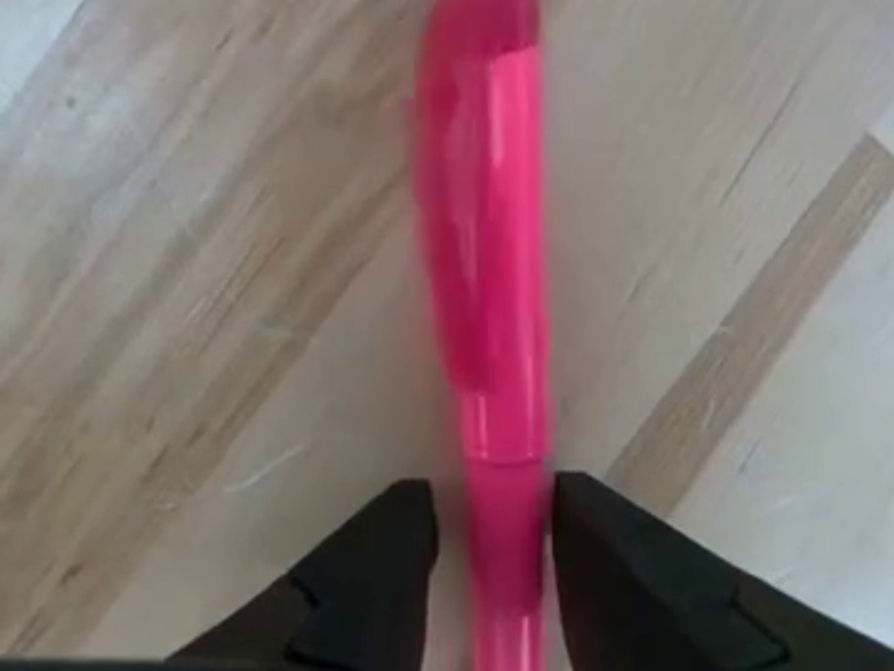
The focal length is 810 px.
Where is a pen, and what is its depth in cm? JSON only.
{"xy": [489, 293], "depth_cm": 8.8}
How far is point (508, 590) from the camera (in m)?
0.093
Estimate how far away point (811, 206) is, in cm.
9.2
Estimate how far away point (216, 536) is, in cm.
9.1
